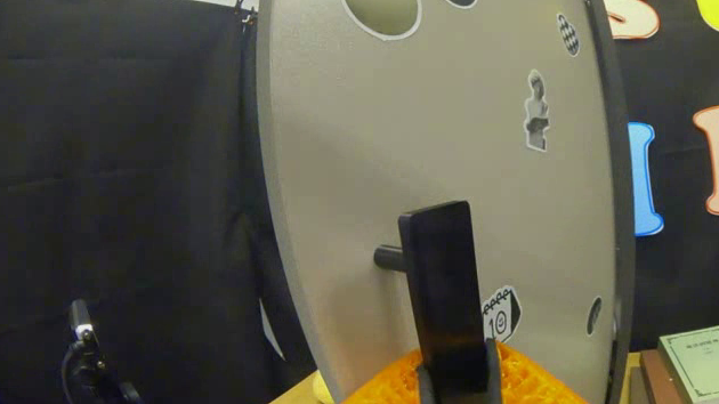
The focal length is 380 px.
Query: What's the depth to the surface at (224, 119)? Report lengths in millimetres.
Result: Around 1281 millimetres
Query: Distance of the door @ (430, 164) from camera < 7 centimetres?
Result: No
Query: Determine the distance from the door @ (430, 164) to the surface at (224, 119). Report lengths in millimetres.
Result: Around 1293 millimetres
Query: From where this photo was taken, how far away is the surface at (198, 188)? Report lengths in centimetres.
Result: Around 124.0 centimetres
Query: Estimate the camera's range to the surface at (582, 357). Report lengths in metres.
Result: Around 0.290 metres
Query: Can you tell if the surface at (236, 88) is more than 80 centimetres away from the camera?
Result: Yes
